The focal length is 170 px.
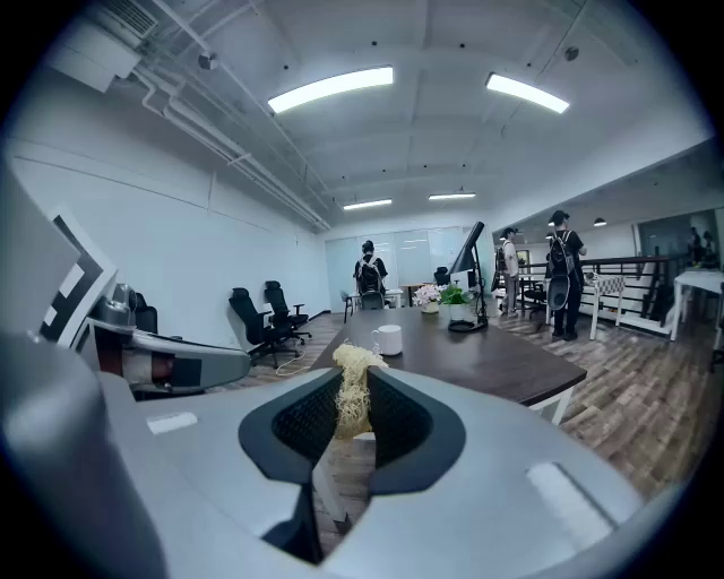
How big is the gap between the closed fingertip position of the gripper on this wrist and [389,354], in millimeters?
524

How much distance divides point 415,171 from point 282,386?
15.937 ft

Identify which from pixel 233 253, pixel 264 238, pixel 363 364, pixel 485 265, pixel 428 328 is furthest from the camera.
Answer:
pixel 485 265

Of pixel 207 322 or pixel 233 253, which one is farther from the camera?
pixel 233 253

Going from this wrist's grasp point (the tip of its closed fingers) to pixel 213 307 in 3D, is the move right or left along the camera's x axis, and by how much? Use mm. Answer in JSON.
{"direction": "left", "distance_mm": 1841}

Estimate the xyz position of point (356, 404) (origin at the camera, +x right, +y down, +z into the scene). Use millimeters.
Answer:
(-2, 76, 96)

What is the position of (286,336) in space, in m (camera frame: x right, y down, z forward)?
(-1.311, 0.925, 2.853)

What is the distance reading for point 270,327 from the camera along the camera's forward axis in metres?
2.19

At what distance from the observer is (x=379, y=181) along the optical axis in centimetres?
388.4

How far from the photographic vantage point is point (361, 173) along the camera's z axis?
367.7 cm

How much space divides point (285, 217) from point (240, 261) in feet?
5.71

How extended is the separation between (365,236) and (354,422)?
5.07 meters

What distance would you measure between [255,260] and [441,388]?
3.13m

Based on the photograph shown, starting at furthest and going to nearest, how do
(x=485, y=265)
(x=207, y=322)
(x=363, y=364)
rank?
(x=485, y=265)
(x=207, y=322)
(x=363, y=364)

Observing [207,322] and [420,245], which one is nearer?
[207,322]

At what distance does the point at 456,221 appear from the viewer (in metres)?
4.32

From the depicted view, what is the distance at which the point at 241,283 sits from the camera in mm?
2271

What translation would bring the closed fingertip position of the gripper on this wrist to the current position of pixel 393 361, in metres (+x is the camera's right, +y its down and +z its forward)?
(0.115, 0.199, 0.424)

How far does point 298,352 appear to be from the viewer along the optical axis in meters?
2.31

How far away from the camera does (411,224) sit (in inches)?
181.91

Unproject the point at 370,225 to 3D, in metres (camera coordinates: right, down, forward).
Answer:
(0.303, -1.747, 4.888)

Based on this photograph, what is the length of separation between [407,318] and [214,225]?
258.5 cm

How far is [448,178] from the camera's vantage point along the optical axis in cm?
373.3

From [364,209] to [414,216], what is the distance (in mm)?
1472

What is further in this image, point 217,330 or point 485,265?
point 485,265

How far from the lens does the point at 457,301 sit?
85.6 centimetres

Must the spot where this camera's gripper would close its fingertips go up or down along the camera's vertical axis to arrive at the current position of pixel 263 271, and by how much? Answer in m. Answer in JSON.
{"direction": "up", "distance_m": 0.278}
